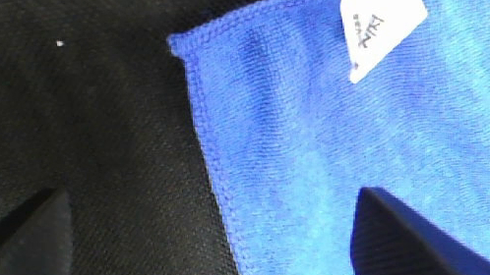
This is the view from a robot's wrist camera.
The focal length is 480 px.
Measured from the fingertips in the gripper frame, the tag lies 55 millimetres right, 42 millimetres up and 54 millimetres forward.
I need to move sideways to line up with the blue towel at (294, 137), and the move is 28 millimetres right.
Along the gripper's pointing direction, the blue towel lies ahead of the fingertips by 46 millimetres.
